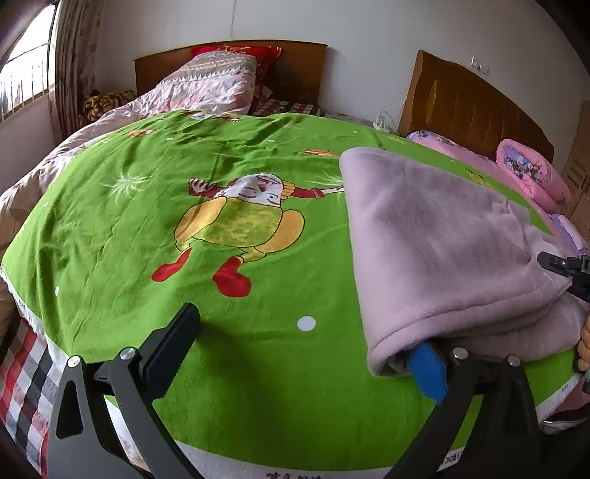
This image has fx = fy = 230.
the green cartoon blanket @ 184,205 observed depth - 18 cm
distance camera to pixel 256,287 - 14 cm
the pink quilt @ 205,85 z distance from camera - 89 cm
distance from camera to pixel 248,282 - 14 cm
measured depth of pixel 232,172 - 23 cm
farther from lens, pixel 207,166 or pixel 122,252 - pixel 207,166
